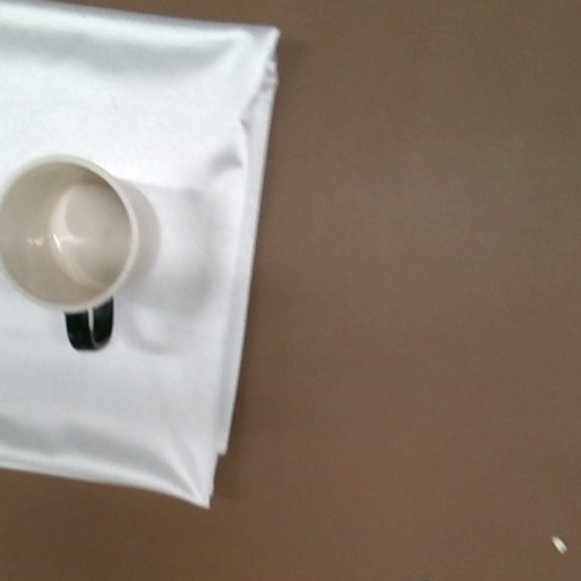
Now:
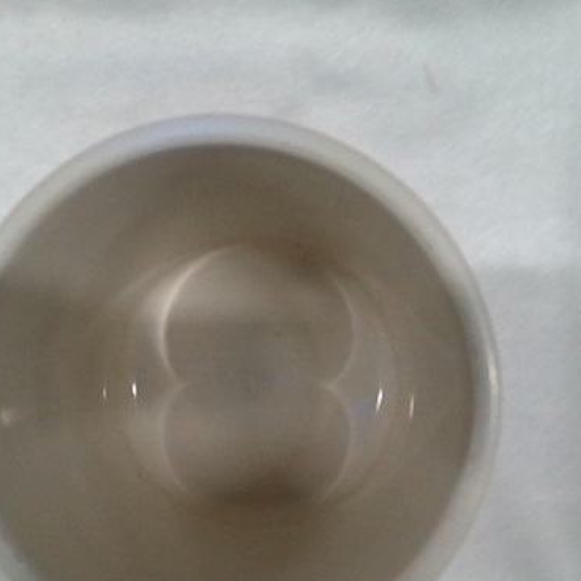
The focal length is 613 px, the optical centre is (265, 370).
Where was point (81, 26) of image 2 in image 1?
out of view
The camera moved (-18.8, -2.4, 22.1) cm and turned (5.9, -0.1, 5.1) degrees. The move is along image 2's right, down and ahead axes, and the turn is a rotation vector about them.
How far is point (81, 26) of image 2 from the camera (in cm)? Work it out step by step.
Same point in image 1: out of view, so can't triangulate
Estimated depth ≈ 24.0 cm
